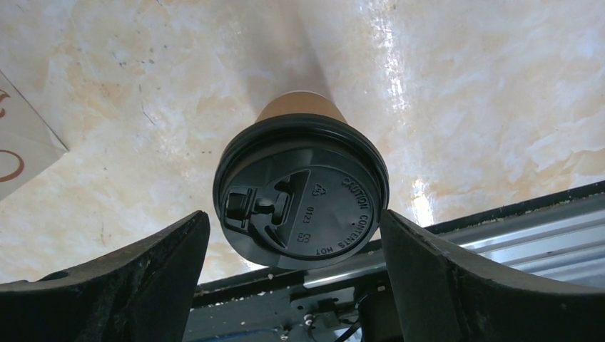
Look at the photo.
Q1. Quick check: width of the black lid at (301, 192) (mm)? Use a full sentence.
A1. Width-wise, the black lid at (301, 192) comes in at 84 mm.

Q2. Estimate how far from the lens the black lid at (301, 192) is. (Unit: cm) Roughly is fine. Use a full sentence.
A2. The black lid at (301, 192) is at a depth of 14 cm.

